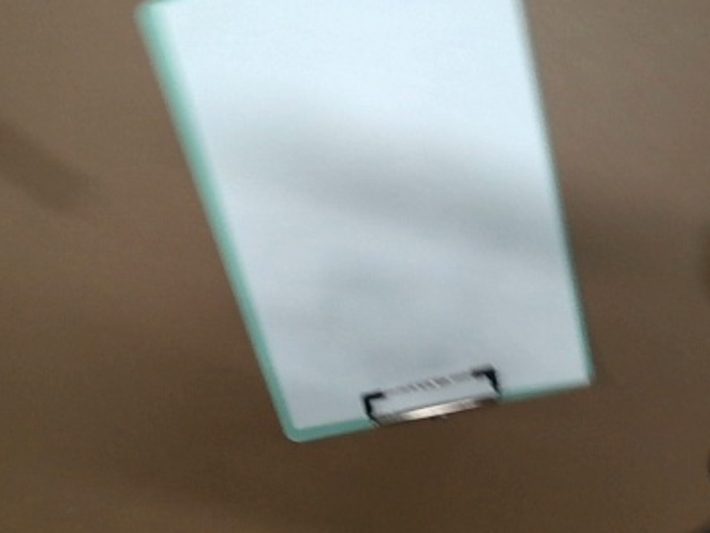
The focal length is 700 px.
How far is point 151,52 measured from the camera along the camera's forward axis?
453 mm

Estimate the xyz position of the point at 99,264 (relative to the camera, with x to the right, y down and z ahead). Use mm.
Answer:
(-180, -1, 492)

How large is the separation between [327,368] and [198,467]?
0.14 meters

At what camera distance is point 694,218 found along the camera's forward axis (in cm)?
43.3

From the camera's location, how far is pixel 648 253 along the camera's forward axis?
1.448ft

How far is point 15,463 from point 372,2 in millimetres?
438

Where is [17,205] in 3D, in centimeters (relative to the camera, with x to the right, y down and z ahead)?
(-23.6, -4.2, 49.0)

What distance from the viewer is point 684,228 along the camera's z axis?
1.427 feet

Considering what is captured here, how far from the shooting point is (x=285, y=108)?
449mm

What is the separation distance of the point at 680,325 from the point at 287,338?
0.26m

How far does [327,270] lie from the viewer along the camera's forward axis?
0.47 m

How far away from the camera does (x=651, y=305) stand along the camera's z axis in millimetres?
449

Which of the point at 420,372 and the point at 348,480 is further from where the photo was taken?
the point at 348,480

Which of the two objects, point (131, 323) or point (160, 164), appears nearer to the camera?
point (160, 164)

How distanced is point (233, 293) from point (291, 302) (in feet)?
0.14

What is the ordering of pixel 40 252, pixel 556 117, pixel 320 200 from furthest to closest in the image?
pixel 40 252 > pixel 320 200 > pixel 556 117

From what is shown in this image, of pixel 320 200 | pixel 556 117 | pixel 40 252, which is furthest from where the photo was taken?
pixel 40 252

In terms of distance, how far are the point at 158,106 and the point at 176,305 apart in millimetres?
135

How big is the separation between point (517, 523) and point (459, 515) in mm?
43

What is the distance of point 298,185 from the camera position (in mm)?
459

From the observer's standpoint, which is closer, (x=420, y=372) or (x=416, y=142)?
(x=416, y=142)

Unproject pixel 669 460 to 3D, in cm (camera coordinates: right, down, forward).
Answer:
(22.1, 13.6, 47.2)

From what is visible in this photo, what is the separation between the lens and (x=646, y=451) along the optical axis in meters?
0.47
